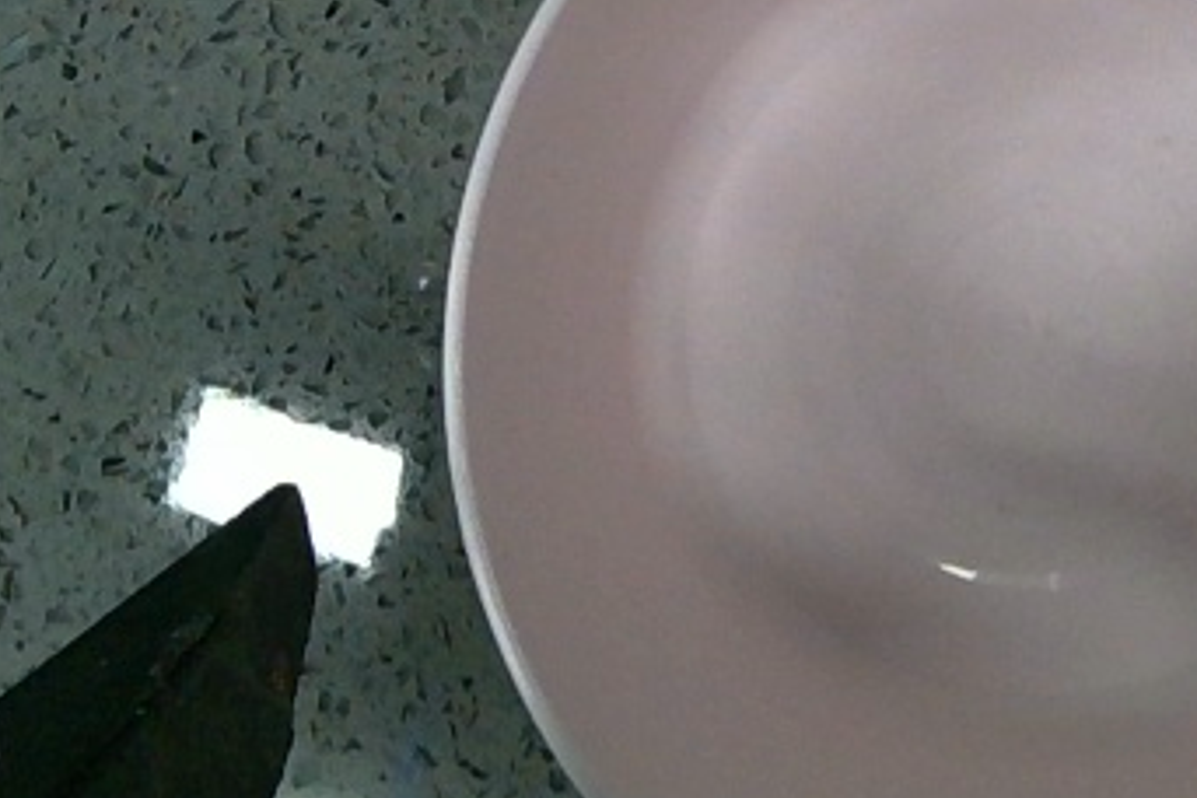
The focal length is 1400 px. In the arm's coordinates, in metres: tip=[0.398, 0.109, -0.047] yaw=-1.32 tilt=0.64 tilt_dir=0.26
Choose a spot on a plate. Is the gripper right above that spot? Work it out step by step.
Plate: pixel (1149, 131)
Where the gripper would land: (815, 470)
Offset right in the picture: about 0.036 m
Offset up in the picture: about 0.037 m
Picture right, in the arm's axes = (cos(yaw), sin(yaw)) = (cos(-1.32), sin(-1.32)) = (0.248, -0.969)
Picture up, in the arm's axes = (-sin(yaw), cos(yaw)) = (0.969, 0.248)
Move = offset right * picture right + offset up * picture up = 0.036 * (0.248, -0.969) + 0.037 * (0.969, 0.248) = (0.045, -0.026) m
Goal = tip + move = (0.398, 0.109) + (0.045, -0.026) = (0.443, 0.083) m
Distance to move = sqrt(0.045^2 + (-0.026)^2) = 0.052 m
Lined up (within 0.02 m)? 0.052 >= 0.02, so no
